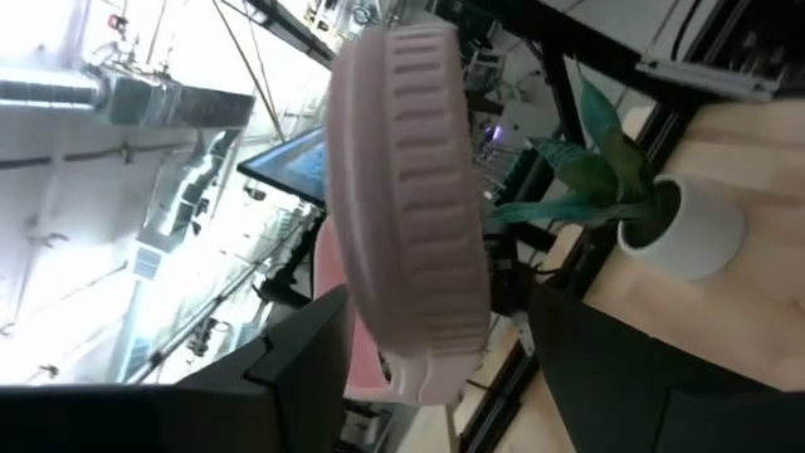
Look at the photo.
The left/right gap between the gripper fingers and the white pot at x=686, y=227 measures 26.7 centimeters to the right.
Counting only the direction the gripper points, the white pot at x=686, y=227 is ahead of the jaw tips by 28.2 centimeters.
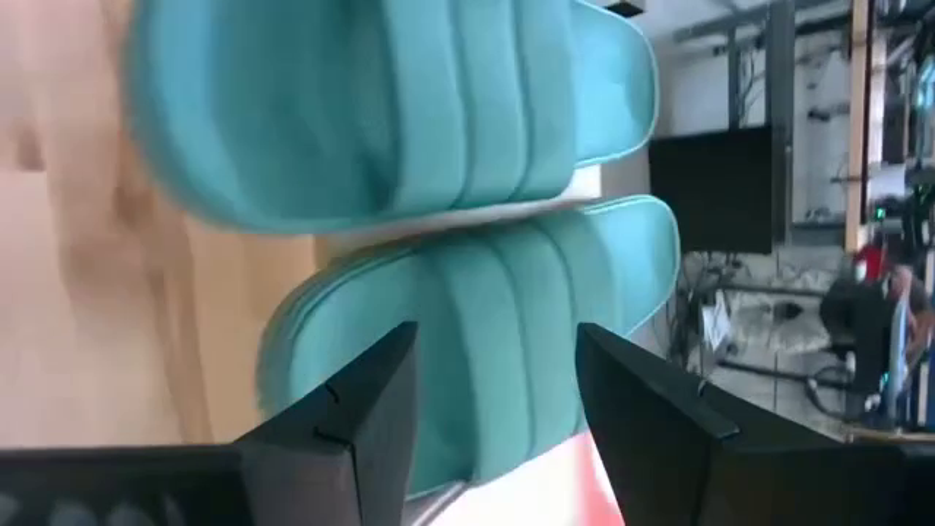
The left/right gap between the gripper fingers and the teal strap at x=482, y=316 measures 0.5 centimeters to the left.
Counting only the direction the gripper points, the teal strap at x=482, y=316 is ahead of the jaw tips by 5.0 centimeters.
